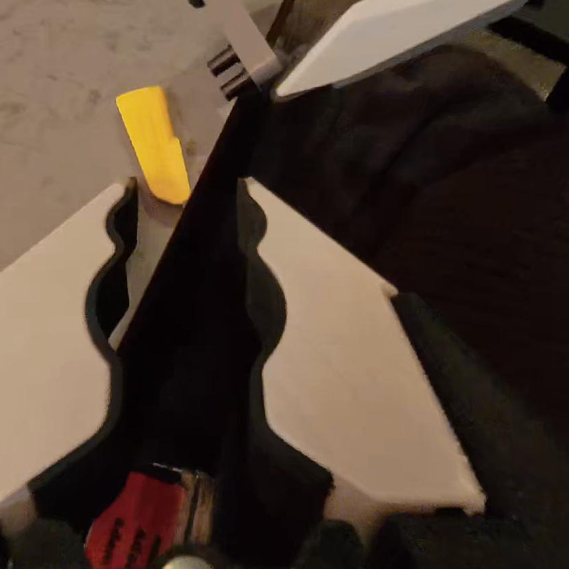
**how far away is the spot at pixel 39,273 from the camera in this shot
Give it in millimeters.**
Looks like 93 millimeters.

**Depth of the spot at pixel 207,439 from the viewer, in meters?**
0.143 meters.

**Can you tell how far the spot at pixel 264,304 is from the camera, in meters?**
It's roughly 0.108 meters from the lens.

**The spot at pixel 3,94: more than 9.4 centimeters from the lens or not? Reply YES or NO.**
YES

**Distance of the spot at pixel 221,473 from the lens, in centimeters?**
14.1 centimeters, roughly.

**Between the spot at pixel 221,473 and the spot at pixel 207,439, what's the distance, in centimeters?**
roughly 0.9 centimeters

